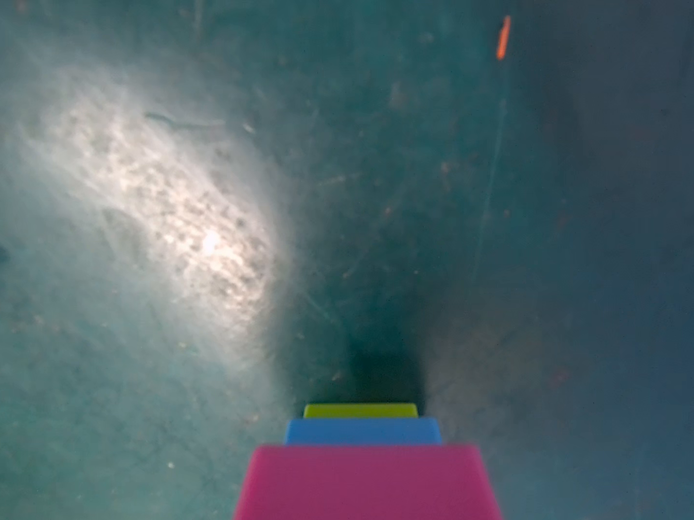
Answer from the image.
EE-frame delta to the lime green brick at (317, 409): 1.4 cm left; 2.1 cm up; 0.2 cm forward
